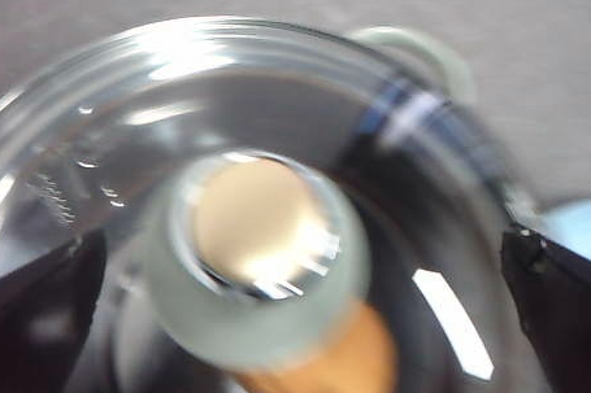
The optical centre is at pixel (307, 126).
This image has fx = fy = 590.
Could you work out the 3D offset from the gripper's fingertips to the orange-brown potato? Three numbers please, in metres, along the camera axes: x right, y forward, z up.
(0.009, 0.106, -0.077)
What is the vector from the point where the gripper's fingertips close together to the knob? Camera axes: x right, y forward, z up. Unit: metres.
(-0.014, 0.040, -0.010)
